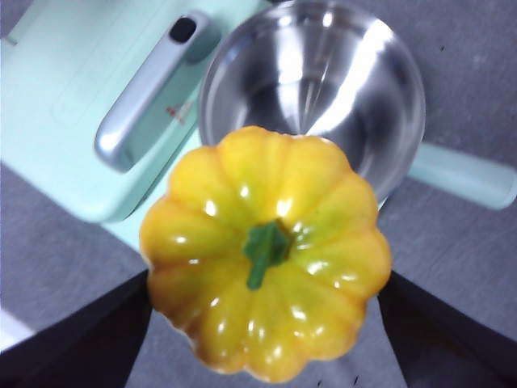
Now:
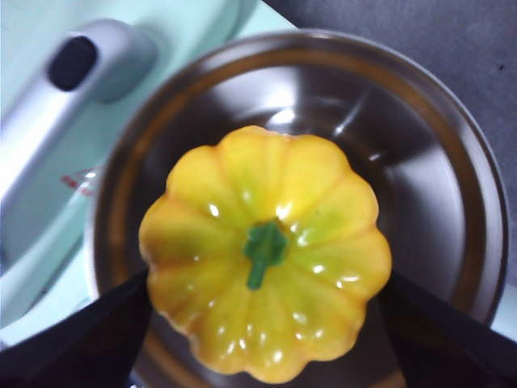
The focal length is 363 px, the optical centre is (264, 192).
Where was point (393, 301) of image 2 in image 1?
on the gripper
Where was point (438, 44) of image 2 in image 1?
[397, 36]
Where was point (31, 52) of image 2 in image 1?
[147, 38]
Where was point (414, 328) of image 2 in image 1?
on the gripper
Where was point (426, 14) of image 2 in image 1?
[386, 18]
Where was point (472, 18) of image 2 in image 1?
[418, 18]
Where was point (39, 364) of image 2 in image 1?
on the gripper
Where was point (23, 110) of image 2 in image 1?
[156, 56]
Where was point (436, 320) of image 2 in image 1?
on the gripper
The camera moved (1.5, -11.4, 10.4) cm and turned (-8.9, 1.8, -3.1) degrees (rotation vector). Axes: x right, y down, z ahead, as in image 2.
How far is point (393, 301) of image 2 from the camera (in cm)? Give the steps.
Same point in image 1: it moves with the camera, so can't triangulate
Depth ≈ 10.5 cm
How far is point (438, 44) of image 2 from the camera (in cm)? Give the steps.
Same point in image 1: (397, 36)
Lens distortion: small
Corrected for the turn = (397, 36) rotated by (8.9, -1.8, 3.1) degrees = (405, -26)
Parallax in y = -26 − 44 = -70 px
Pixels from centre = -26 − 192 = -218 px
Depth = (focal length × move down − pixels from centre × move ahead) / parallax = (363 × (-11.4) − (-218) × 10.4) / (-70) = (-4138.2 − (-2267.2)) / (-70) = -1871 / (-70) = 26.7 cm
